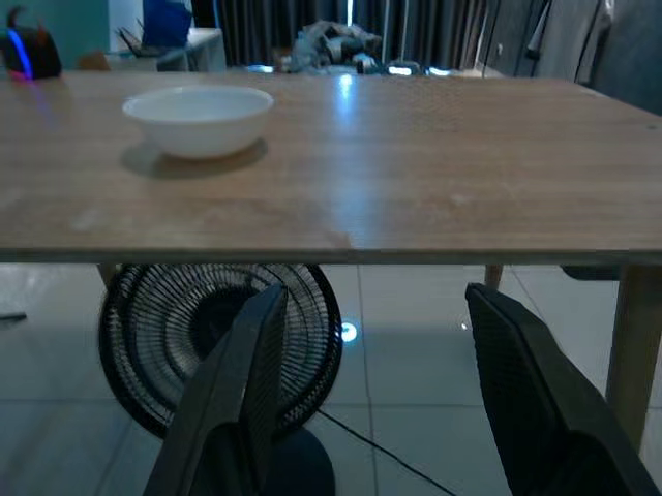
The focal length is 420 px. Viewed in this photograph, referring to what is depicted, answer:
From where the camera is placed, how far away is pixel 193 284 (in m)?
0.584

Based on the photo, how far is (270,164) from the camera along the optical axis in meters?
0.393

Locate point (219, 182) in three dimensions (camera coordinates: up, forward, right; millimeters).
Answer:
(52, 359, -96)

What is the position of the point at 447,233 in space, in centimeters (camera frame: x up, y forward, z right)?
(0.7, 28.9, 7.8)

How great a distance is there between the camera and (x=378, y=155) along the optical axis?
1.385 feet

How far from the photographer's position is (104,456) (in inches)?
36.04

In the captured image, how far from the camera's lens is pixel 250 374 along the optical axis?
76 mm

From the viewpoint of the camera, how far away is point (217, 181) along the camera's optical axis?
359 mm

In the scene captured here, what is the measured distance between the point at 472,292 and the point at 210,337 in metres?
0.536

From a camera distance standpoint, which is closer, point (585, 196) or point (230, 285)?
point (585, 196)

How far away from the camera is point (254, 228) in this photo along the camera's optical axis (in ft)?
0.956

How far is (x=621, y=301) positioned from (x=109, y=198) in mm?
469

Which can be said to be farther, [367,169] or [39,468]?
[39,468]

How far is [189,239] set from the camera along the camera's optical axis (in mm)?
279

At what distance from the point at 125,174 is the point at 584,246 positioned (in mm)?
368

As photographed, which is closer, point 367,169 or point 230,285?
point 367,169

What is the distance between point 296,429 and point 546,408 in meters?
0.497
